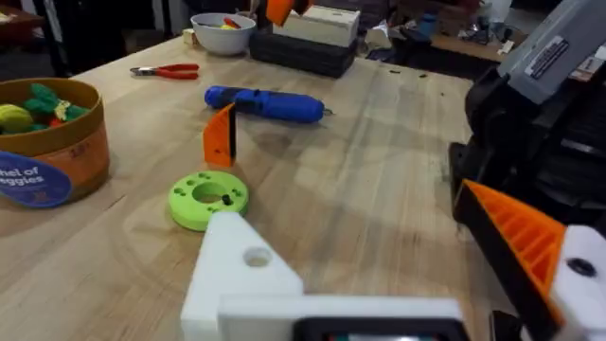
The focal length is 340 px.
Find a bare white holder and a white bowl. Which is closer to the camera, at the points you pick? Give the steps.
Bare white holder: at (240, 275), depth: about 12.4 cm
White bowl: at (222, 30), depth: about 77.4 cm
Compare the depths: 12.4 < 77.4
Answer: bare white holder
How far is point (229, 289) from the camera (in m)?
0.12
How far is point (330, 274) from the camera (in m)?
0.34
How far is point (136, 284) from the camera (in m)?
0.31
